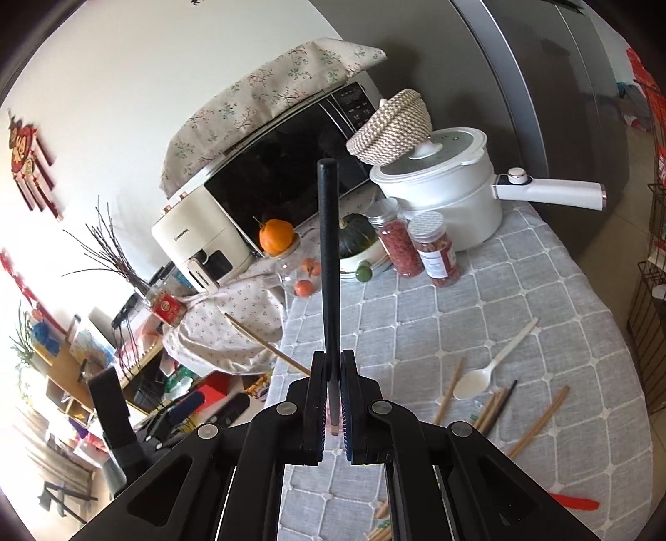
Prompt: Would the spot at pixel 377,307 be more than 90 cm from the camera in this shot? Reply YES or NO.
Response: NO

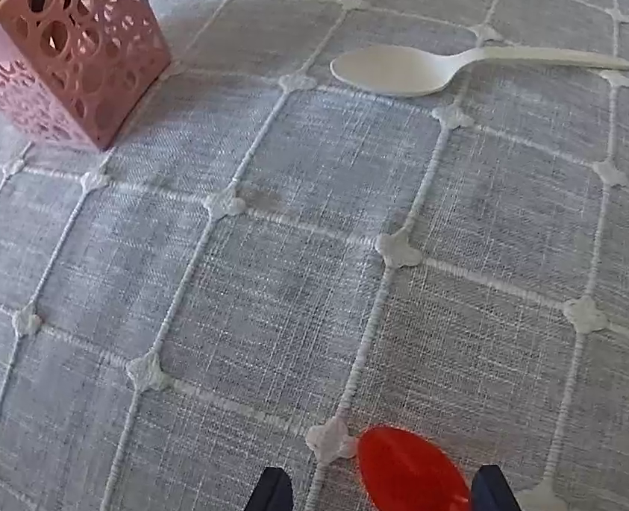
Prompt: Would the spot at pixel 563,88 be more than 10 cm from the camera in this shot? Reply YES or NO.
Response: YES

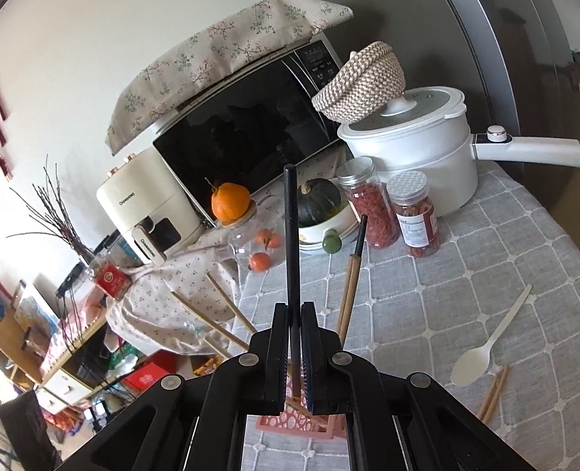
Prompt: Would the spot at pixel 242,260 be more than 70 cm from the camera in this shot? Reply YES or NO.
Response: NO

